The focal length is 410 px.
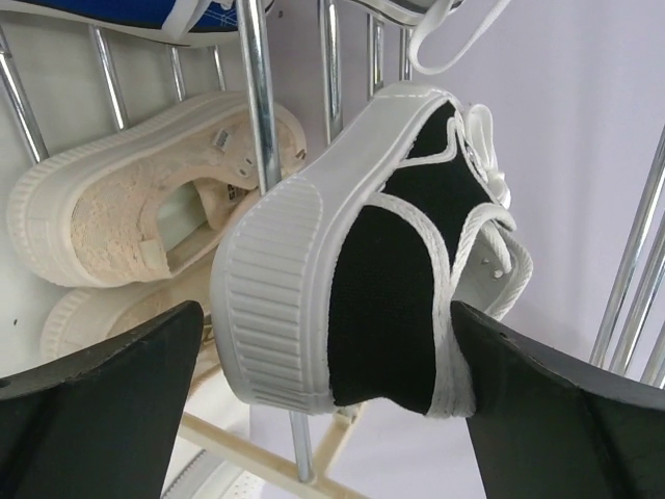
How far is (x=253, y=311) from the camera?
11.8 centimetres

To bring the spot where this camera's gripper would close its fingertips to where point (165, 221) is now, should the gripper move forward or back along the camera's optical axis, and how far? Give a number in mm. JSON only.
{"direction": "forward", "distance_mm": 84}

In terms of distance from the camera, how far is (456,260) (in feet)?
0.415

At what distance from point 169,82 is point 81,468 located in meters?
0.313

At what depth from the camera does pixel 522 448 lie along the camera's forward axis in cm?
9.1

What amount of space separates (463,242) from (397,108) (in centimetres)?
7.4

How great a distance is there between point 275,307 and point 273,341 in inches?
0.41

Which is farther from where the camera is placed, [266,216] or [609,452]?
[266,216]

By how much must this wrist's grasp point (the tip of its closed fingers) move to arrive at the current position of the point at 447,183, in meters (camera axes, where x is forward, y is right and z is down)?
(0.002, 0.046, -0.046)

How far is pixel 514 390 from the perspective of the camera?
0.094 m

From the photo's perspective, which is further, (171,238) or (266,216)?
(171,238)

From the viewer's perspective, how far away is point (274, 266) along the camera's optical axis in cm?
11.7

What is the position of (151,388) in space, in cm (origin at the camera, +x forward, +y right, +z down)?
(10.5, -4.7, 3.5)

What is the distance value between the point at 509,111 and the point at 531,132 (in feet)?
0.076

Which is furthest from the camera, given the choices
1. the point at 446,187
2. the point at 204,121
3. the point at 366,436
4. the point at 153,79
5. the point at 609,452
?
the point at 366,436

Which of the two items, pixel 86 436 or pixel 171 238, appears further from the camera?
pixel 171 238

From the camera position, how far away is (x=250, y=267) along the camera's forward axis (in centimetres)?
11.9

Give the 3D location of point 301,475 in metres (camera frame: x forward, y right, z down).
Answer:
(0.247, -0.019, 0.136)

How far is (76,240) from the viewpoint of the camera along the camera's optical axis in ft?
0.674

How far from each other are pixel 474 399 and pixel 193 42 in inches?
11.30

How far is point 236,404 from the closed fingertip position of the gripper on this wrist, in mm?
408

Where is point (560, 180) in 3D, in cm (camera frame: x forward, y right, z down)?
(31.1, 17.6, -5.6)

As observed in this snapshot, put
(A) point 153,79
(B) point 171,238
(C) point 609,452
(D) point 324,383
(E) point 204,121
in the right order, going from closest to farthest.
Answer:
1. (C) point 609,452
2. (D) point 324,383
3. (B) point 171,238
4. (E) point 204,121
5. (A) point 153,79

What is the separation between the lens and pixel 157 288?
0.844 ft

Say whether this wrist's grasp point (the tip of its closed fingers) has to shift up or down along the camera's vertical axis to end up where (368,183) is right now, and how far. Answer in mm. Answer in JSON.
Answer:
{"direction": "up", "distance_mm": 43}

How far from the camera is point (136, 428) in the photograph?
9.7 cm

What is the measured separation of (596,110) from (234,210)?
0.877 feet
